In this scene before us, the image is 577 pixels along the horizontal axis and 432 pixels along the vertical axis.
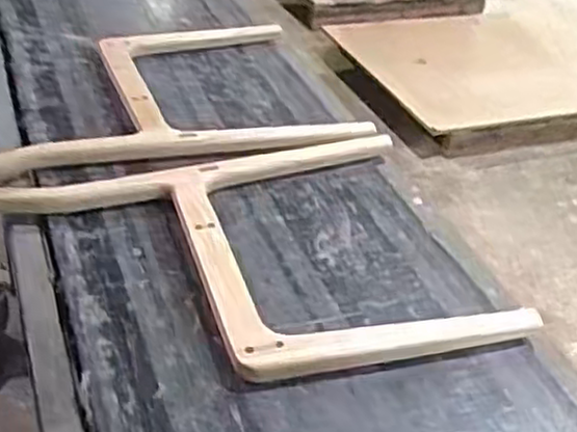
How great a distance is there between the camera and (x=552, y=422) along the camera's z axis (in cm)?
99.3

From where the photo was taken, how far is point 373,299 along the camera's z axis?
114.9cm

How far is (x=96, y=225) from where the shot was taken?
115.7cm

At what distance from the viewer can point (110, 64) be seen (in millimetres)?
1461

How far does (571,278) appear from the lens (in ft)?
7.73

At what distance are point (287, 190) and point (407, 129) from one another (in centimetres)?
150.1

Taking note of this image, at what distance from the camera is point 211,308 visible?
104.7cm

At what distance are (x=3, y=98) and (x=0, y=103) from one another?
15 millimetres

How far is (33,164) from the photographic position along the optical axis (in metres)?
1.25

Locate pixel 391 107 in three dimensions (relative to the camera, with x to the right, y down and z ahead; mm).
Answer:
(356, -375, 2787)

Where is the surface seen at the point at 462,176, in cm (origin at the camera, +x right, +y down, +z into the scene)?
(56.0, -12.9, 260.3)

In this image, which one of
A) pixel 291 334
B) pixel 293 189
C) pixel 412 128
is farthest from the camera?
pixel 412 128

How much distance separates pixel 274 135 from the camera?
4.526 ft

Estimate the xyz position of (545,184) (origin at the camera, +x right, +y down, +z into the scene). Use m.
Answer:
(0.898, -0.111, 2.819)

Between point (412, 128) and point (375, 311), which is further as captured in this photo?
point (412, 128)

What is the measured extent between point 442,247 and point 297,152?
0.31 meters

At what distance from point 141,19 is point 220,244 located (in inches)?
29.33

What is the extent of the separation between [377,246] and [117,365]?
0.45 metres

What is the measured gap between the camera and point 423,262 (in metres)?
1.23

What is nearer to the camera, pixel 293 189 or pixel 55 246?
pixel 55 246

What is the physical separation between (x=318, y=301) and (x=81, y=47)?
73.9cm

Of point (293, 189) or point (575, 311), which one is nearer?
point (293, 189)

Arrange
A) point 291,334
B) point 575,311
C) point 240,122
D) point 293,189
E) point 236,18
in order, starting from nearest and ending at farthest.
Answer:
1. point 291,334
2. point 293,189
3. point 240,122
4. point 236,18
5. point 575,311
